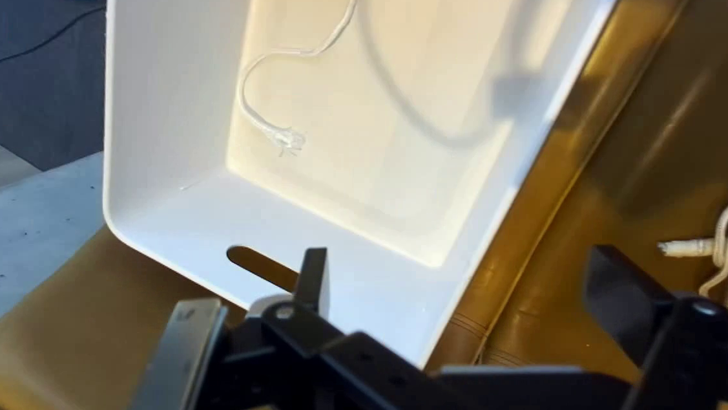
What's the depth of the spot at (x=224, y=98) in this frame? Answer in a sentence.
The photo places the spot at (x=224, y=98) at a depth of 0.481 m.
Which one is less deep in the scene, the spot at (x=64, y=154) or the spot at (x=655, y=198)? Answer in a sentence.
Between the spot at (x=64, y=154) and the spot at (x=655, y=198), the lens is nearest to the spot at (x=655, y=198).
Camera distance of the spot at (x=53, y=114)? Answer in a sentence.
In this image, the depth of the spot at (x=53, y=114) is roughly 1.567 m.
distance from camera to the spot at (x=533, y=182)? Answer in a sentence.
In camera coordinates, the spot at (x=533, y=182) has a depth of 0.429 m.
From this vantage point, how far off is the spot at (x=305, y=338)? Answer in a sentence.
From the viewpoint of this photo, the spot at (x=305, y=338) is 0.103 m away.
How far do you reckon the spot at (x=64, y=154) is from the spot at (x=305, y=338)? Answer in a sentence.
From the spot at (x=64, y=154) to the spot at (x=305, y=338) it is 1.823 m.
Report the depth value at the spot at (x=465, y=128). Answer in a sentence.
From the lens, the spot at (x=465, y=128) is about 0.424 m away.
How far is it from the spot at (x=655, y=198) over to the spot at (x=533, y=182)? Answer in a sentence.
The Euclidean distance from the spot at (x=655, y=198) to the spot at (x=533, y=182) measures 0.101 m.
